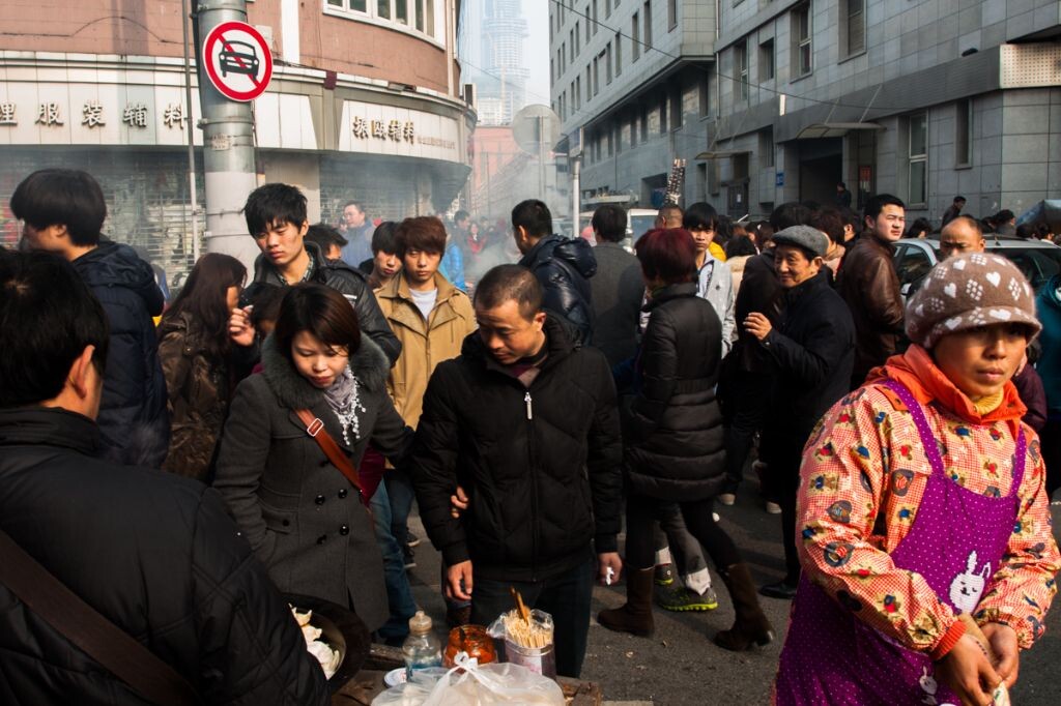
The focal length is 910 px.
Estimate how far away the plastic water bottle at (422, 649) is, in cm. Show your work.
Endpoints: (416, 611), (426, 669)
Actual size ≈ 17.5 cm
Apparent size = √((426 - 416)² + (669 - 611)²) = 59 px
Distance from the camera = focal length · actual size / apparent size = 910 · 17.5 / 59 = 269.9 cm
